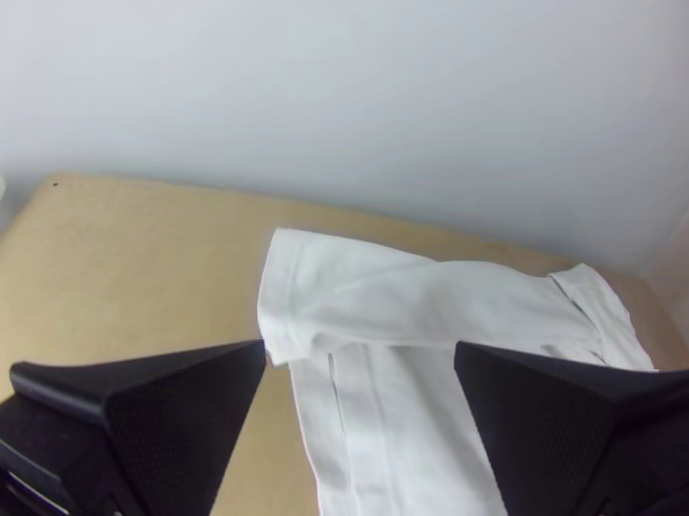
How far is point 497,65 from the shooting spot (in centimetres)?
38.6

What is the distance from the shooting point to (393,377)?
24.5 centimetres

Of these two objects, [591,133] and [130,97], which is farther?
[591,133]

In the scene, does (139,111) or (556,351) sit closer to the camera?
(556,351)

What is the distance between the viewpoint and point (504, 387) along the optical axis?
0.076 meters

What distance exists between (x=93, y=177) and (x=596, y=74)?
741 mm

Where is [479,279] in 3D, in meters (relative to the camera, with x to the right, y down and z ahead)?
(0.135, 0.021, 0.323)

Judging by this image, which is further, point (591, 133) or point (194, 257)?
point (591, 133)

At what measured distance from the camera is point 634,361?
294mm

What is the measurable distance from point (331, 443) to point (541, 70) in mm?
538

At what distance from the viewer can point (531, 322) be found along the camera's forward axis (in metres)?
0.311

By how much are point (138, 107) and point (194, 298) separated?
12.31 inches

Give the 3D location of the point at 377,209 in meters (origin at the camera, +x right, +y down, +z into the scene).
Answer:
(0.052, -0.079, 0.542)

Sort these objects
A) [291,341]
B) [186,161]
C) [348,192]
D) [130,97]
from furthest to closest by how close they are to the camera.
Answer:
[348,192]
[186,161]
[130,97]
[291,341]

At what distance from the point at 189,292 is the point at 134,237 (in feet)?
0.281

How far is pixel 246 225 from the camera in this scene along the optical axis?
323 millimetres

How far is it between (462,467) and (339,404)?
10.2cm

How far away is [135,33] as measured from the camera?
0.298 metres

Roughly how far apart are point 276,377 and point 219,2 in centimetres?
40.5

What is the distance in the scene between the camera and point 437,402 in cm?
23.9

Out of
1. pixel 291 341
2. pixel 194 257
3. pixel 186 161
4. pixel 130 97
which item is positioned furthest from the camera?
pixel 186 161

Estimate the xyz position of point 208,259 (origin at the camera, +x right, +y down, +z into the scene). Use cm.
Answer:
(-11.7, 0.1, 27.7)

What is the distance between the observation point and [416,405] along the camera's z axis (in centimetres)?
23.2
